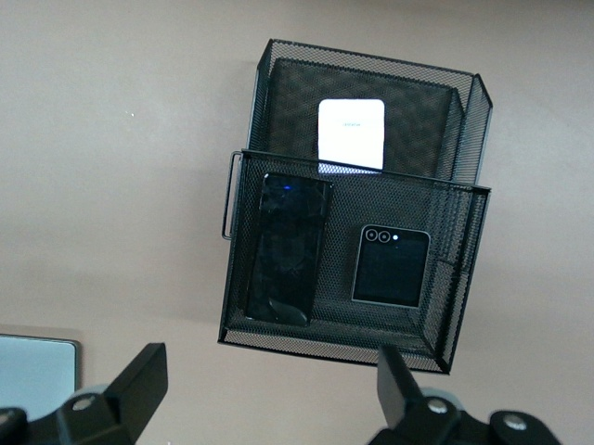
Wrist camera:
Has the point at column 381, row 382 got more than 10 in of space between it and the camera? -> No
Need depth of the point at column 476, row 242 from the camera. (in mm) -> ~368 mm
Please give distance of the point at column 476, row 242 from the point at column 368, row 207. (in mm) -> ~117 mm
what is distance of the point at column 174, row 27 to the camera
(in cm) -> ~47.3 cm
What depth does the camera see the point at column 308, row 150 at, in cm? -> ~49.4 cm
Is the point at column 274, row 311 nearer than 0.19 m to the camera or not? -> No
